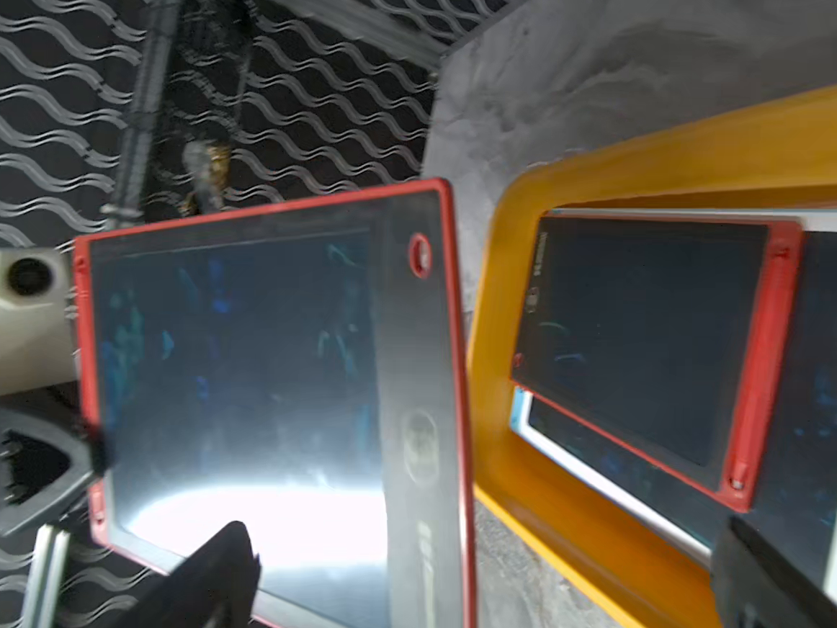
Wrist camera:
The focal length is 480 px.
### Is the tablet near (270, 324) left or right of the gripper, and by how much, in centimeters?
8.4 centimeters left.

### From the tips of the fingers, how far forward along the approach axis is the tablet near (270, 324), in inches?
3.7 inches.

